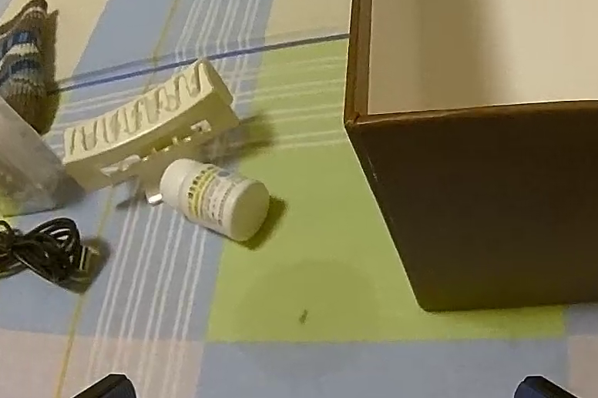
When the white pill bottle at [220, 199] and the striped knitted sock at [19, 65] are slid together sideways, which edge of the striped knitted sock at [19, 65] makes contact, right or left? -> right
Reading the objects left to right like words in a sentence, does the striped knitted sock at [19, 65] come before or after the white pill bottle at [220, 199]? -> before
